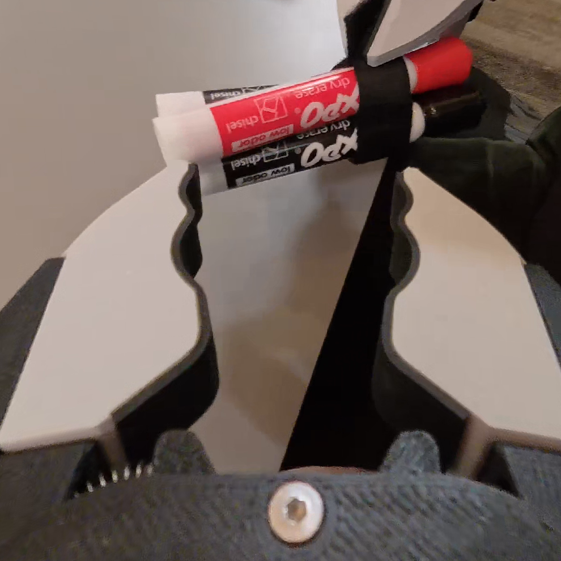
Q1. What distance separates the surface at column 101, row 152 from the camera? A rough figure will do.
A1. About 0.22 m

Q2. Quick one: depth of the surface at column 117, row 309? A rough figure will do.
A2. About 0.08 m

Q3. how far is the surface at column 254, row 202 from the surface at column 119, row 265 in real life
A rough figure will do.
A3. About 0.14 m

Q4. I need to know: is the surface at column 119, row 265 over 0.047 m from the camera? True or false?
A4. True

Q5. Is the surface at column 254, row 202 more in the foreground than the surface at column 140, row 394? True or false?
A5. False

Q6. How far does the camera sit from the surface at column 62, row 449? A rough figure will do.
A6. About 0.07 m

Q7. I need to know: is the surface at column 164, row 383 over 0.1 m from the camera? True or false?
A7. False

